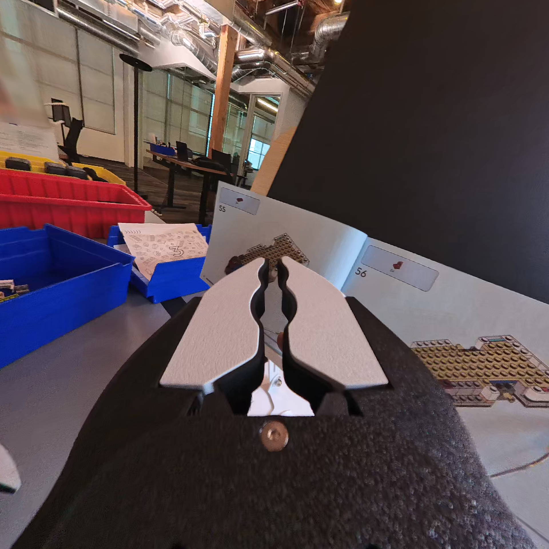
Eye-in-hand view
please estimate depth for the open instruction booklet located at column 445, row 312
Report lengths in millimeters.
163 millimeters.
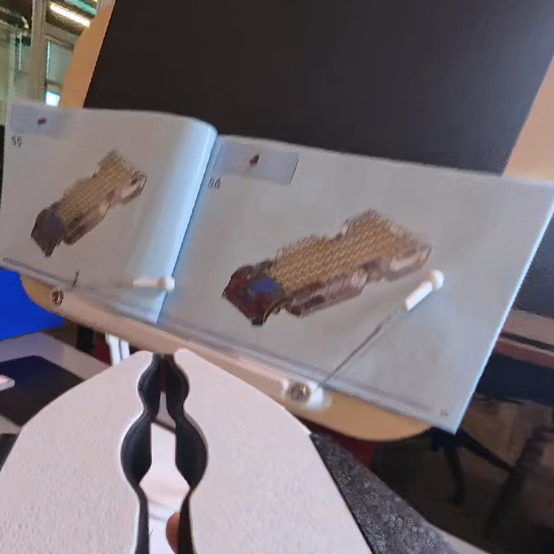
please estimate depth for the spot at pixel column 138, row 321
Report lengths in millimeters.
321 millimeters.
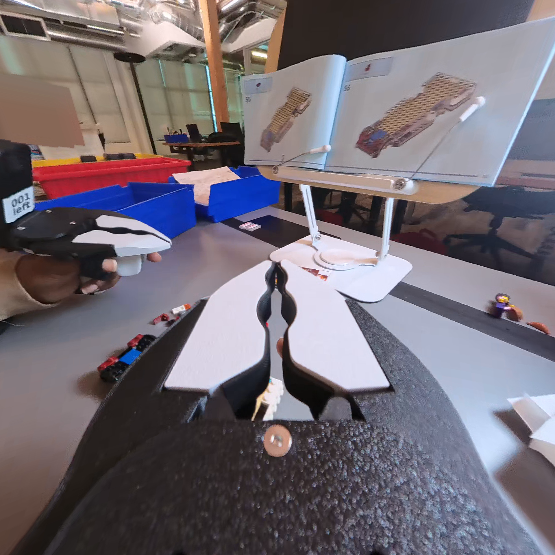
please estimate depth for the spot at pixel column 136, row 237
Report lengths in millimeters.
270 millimeters.
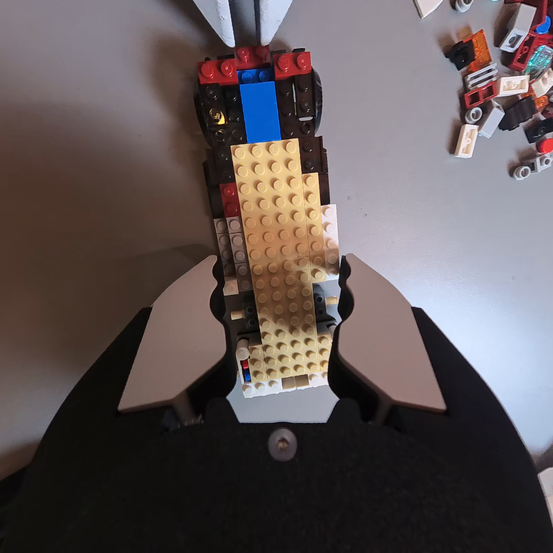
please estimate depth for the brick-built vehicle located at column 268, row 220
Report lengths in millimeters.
123 millimeters.
